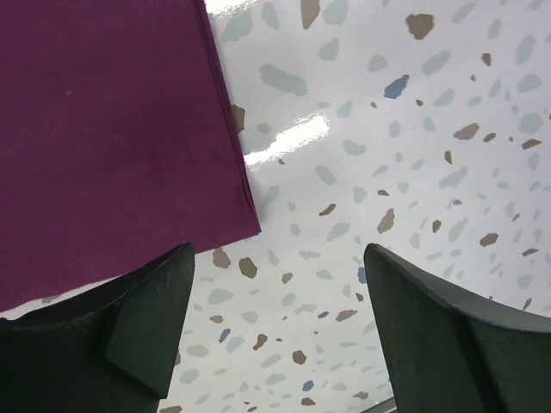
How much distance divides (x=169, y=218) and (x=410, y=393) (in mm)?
177

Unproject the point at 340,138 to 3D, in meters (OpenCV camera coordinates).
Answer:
(0.040, -0.050, 0.232)

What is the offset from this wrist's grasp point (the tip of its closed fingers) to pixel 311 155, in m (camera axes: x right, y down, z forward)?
(0.021, -0.057, 0.083)

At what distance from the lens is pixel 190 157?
0.693 feet

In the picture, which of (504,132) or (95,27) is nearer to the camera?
(95,27)

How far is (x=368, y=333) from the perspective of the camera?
0.33 meters

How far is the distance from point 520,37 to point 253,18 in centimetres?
18.6

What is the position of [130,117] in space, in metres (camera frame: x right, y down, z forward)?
(-0.087, -0.054, 0.193)

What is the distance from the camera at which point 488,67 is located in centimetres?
23.6

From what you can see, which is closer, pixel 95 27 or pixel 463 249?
pixel 95 27

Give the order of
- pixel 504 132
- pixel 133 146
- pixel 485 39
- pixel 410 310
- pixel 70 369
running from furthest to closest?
pixel 504 132 → pixel 485 39 → pixel 133 146 → pixel 410 310 → pixel 70 369

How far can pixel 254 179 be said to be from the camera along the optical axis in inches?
9.07

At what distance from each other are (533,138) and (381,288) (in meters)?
0.24

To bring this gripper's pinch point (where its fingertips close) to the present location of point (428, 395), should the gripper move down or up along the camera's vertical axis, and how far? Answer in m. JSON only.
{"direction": "down", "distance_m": 0.029}

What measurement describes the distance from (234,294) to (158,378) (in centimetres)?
16.4

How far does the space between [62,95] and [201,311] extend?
17.6 centimetres

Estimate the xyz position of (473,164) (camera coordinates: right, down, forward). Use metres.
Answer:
(0.153, -0.038, 0.269)

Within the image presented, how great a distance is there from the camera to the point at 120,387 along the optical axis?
3.20 inches

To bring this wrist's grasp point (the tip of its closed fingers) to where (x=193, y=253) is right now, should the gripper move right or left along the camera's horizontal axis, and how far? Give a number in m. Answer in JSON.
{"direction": "left", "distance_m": 0.038}

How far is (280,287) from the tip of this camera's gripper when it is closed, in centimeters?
13.5

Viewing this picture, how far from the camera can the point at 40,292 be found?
0.742 ft

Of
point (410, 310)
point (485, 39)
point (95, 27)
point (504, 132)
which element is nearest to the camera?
point (410, 310)

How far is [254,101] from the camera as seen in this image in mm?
208

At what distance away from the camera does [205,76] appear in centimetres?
19.3

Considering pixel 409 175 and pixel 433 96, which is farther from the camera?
pixel 409 175

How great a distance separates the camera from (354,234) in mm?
271
